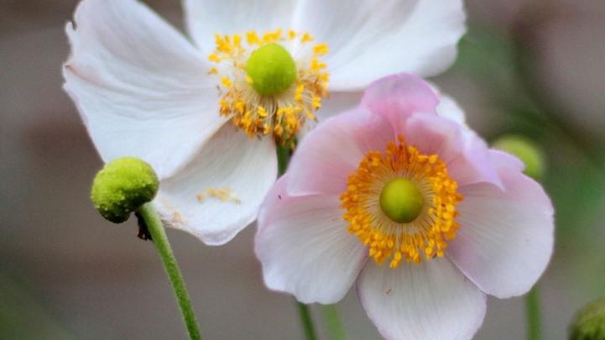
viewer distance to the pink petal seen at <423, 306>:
259 millimeters
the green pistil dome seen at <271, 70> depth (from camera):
280 millimeters
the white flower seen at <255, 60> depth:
283 millimeters
